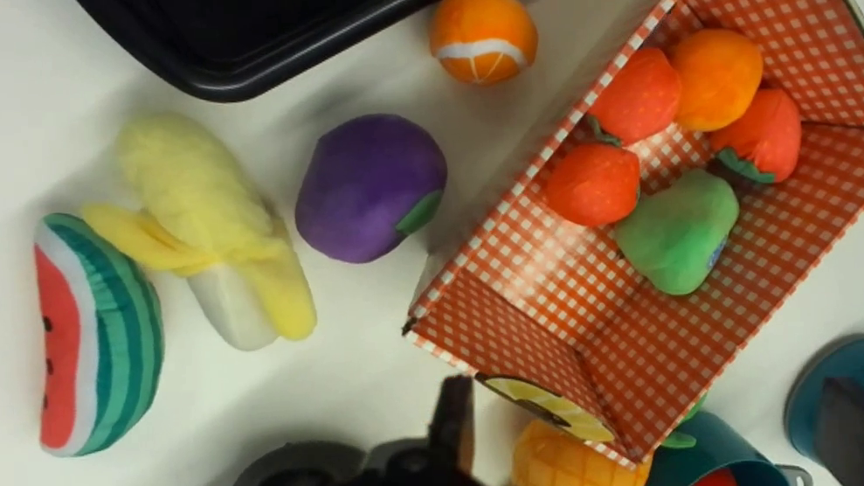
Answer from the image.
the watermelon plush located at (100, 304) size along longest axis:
11.7 cm
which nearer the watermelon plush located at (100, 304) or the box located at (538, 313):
the watermelon plush
